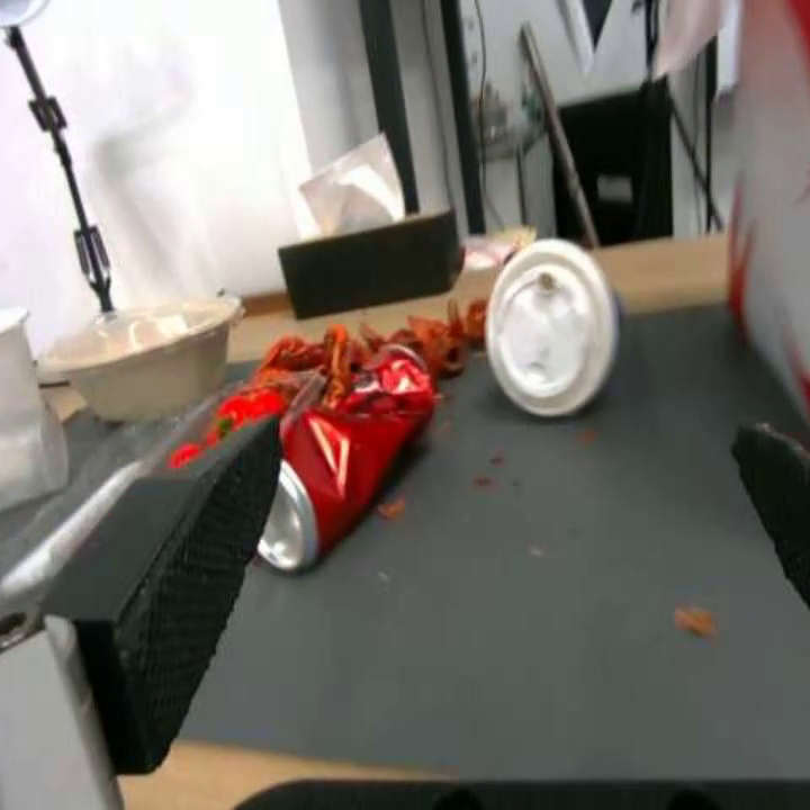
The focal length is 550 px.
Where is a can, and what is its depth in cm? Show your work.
Position in the image: (555, 313)
Opposite edges: (486, 328), (618, 328)
Span in the image = 618 - 486 = 132 px
Actual span ~ 9.0 cm
Distance from the camera = focal length * actual span / span in the image = 550 * 9.0 / 132 = 37.5 cm
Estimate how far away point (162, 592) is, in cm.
7.5
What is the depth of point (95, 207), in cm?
91.3
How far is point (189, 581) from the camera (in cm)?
8.2
